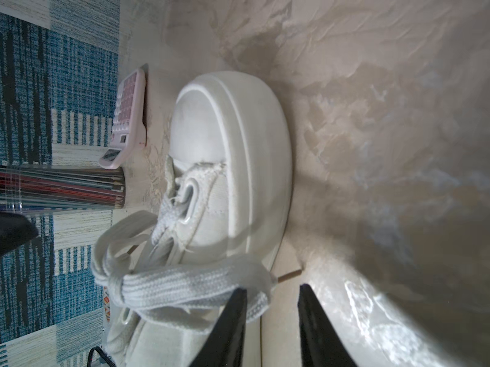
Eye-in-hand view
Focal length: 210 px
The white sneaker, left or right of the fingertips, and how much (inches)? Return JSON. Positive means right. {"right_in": -1.1}
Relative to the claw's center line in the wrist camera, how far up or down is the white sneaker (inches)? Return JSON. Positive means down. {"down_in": -0.7}
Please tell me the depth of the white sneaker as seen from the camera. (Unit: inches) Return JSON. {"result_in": 4.2}
